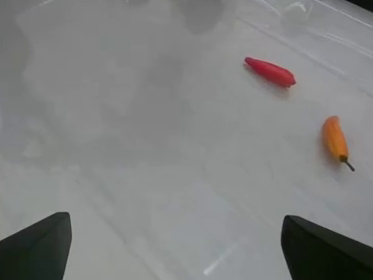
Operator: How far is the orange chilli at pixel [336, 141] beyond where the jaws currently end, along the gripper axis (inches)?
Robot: 7 inches
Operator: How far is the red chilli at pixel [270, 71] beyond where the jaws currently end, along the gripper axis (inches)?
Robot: 10 inches
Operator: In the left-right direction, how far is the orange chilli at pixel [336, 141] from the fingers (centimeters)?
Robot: Right 15 centimeters
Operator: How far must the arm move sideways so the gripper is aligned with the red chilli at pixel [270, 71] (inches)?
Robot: Right 4 inches
